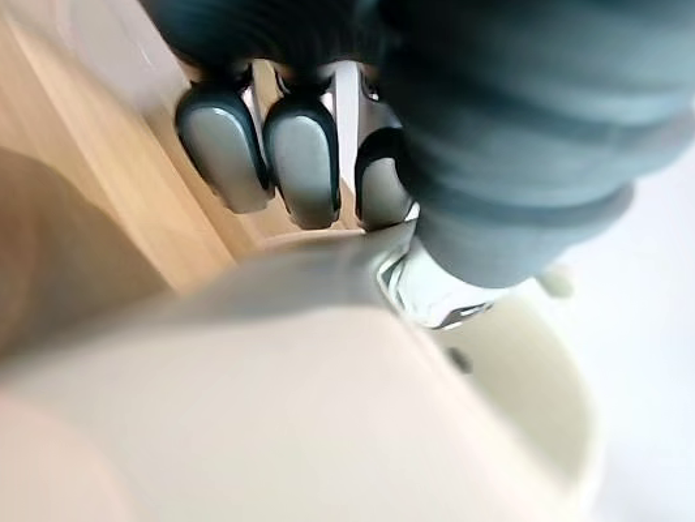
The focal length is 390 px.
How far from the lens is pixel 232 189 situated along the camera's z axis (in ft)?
0.272

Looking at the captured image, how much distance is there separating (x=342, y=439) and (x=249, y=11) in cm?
6.8

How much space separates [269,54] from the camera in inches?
2.50

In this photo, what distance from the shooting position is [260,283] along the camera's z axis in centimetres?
8.9

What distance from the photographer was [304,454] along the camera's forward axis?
0.064m

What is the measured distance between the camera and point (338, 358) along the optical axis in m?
0.076

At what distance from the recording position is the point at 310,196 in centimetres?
8.9

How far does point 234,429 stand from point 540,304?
159 millimetres

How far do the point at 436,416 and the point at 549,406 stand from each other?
9.7 centimetres

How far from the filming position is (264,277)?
0.297 ft

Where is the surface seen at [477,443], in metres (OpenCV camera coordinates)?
(0.027, 0.038, 0.082)

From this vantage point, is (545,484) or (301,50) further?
(545,484)

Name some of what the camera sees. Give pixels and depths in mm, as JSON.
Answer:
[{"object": "slipper", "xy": [303, 433], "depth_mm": 65}]

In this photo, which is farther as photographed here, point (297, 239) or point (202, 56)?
point (297, 239)

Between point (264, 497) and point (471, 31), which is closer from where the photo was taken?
point (471, 31)

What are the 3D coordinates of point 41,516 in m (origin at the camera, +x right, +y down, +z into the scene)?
(-0.070, 0.058, 0.087)

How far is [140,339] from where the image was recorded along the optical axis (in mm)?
72

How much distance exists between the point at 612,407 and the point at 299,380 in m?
0.230
